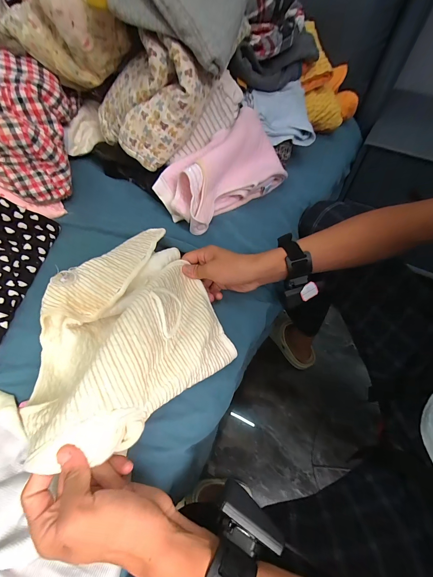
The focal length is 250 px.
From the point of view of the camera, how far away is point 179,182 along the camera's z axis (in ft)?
1.70

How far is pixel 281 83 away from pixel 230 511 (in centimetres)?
82.7

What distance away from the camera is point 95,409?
216mm

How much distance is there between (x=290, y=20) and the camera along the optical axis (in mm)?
615

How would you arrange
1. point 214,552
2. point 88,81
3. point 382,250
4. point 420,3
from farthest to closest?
1. point 420,3
2. point 88,81
3. point 382,250
4. point 214,552

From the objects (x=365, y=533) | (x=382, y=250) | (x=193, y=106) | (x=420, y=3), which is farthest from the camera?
(x=420, y=3)

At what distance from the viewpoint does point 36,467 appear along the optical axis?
191mm

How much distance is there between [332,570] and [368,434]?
0.61 m

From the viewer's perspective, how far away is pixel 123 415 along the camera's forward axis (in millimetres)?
220

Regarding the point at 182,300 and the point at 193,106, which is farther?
the point at 193,106

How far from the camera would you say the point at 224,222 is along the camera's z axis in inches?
20.96

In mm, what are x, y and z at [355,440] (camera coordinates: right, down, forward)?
(412, 456, 699)

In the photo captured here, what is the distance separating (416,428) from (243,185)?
20.26 inches

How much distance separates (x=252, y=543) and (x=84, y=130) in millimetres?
837

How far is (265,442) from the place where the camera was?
0.70 meters

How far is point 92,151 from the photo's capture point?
25.94 inches

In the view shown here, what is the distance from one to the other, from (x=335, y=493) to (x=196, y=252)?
1.322ft

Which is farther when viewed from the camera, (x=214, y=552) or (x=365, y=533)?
(x=365, y=533)

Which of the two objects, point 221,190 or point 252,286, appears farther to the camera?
point 221,190

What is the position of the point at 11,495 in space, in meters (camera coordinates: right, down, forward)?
(-0.211, 0.214, 0.230)

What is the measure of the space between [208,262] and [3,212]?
0.40 m

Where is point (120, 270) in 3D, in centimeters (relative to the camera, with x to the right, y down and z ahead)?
(-14.7, -2.4, 38.9)

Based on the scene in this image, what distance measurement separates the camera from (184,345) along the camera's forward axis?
1.015 feet
